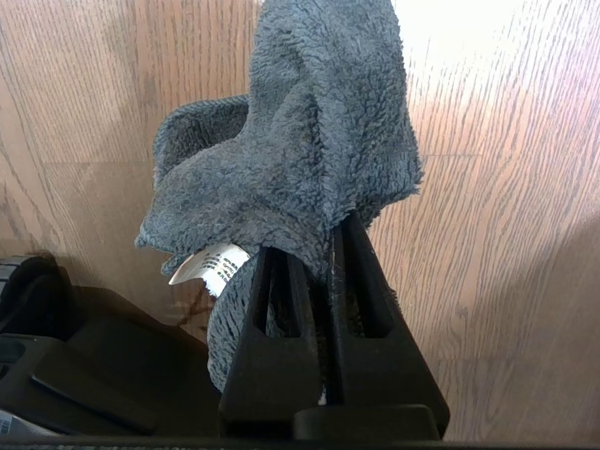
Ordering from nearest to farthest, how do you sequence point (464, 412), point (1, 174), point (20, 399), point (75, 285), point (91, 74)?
1. point (20, 399)
2. point (91, 74)
3. point (1, 174)
4. point (75, 285)
5. point (464, 412)

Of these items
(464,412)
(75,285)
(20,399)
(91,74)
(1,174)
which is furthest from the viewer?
(464,412)

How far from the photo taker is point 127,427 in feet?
1.126

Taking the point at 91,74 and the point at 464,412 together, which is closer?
the point at 91,74

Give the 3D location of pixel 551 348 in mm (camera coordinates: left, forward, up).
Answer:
(-366, 600, -180)

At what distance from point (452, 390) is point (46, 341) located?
1.861ft

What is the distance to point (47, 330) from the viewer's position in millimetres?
473

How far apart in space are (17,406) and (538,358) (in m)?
0.653

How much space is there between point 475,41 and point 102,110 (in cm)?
39.6

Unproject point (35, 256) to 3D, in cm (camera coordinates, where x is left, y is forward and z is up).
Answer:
(32.2, 46.9, -3.8)

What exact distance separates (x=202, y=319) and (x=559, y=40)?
0.528 m

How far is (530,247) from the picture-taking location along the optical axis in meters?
0.522

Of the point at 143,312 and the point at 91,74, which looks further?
the point at 143,312

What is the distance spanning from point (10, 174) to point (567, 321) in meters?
0.755

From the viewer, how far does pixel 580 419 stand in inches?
26.36

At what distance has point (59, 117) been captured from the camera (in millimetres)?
431

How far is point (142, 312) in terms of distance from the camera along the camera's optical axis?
551 mm

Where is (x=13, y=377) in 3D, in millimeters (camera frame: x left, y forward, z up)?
(234, 313, -124)

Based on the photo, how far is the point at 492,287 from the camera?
21.50 inches

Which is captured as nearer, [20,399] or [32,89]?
[20,399]

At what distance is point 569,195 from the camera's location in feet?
1.619

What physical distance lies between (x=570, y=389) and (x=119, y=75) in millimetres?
771

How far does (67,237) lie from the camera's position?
0.499 m
